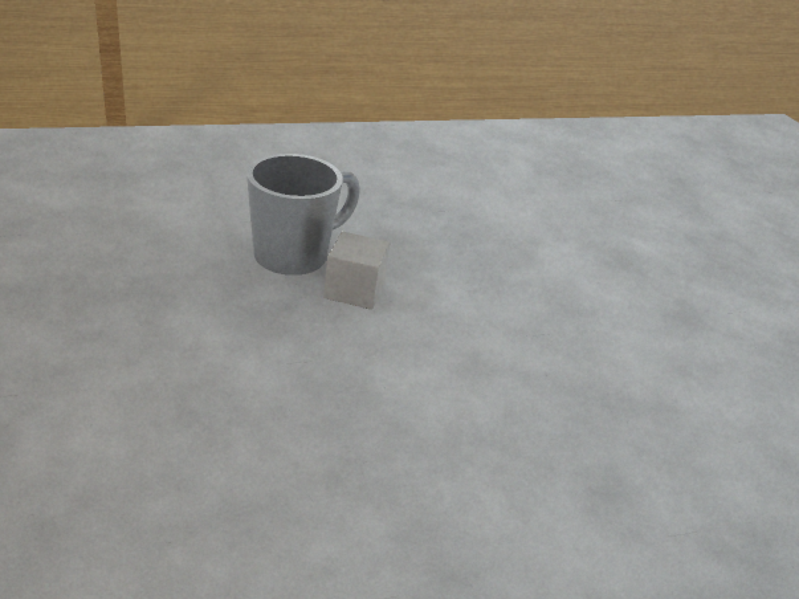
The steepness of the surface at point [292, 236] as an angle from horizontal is 84°.
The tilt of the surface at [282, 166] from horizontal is 85°.
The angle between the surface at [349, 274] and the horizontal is 90°.
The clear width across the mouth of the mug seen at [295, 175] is 64 millimetres.
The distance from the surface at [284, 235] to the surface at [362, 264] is 67 millimetres.
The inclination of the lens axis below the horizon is 35°.
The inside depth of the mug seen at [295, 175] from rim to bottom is 68 millimetres.
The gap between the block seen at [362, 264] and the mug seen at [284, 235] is 10 millimetres.
